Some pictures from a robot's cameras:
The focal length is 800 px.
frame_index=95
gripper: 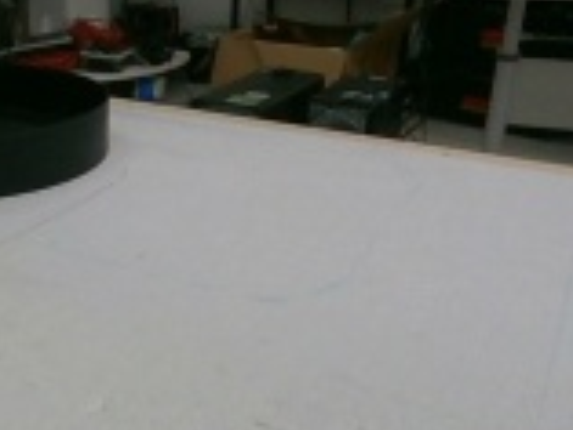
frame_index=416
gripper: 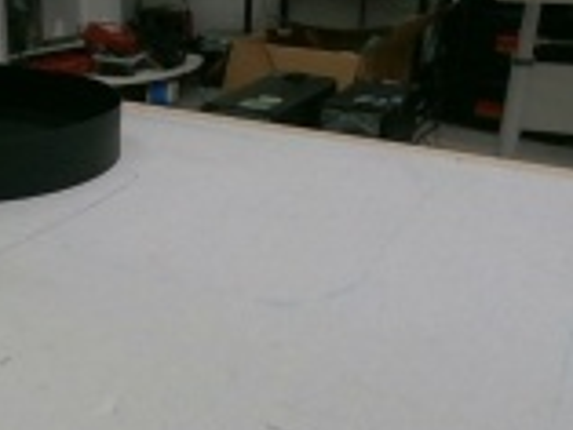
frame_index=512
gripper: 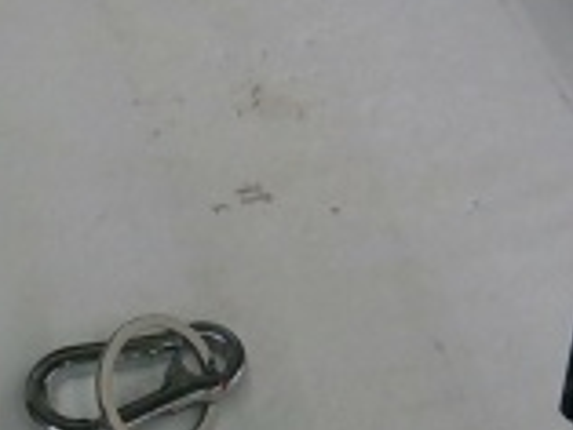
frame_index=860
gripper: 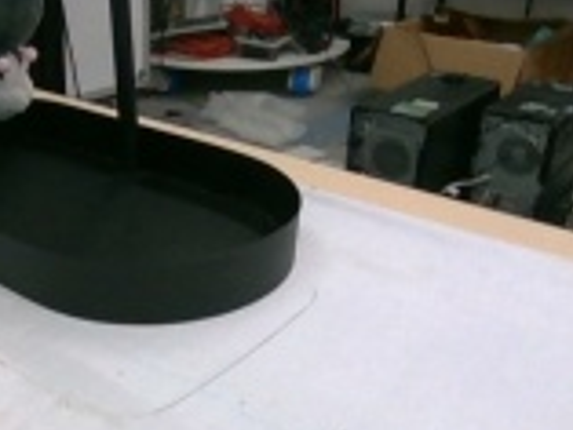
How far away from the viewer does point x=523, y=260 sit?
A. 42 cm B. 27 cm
A. 42 cm
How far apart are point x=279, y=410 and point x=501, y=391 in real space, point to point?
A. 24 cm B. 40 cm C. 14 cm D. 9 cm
D. 9 cm
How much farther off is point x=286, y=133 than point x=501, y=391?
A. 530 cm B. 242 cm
B. 242 cm
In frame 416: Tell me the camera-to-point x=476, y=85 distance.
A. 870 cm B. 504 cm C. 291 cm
C. 291 cm
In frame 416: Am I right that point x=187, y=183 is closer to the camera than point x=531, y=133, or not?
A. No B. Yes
B. Yes
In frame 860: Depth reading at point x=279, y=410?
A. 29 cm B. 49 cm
A. 29 cm
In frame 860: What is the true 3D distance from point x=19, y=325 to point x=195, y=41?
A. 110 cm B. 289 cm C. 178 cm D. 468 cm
B. 289 cm
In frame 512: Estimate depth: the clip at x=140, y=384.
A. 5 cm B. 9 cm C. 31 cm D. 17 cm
D. 17 cm
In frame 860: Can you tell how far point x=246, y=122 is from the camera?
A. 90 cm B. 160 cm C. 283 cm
C. 283 cm
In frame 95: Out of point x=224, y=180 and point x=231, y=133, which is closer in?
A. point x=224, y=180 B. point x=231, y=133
A. point x=224, y=180
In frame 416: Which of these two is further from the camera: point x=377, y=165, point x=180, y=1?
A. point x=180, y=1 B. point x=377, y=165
A. point x=180, y=1
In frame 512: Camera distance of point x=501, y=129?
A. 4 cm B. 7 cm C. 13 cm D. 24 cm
D. 24 cm
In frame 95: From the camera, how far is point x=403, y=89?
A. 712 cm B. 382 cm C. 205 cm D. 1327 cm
C. 205 cm
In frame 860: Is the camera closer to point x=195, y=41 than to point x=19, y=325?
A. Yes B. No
B. No
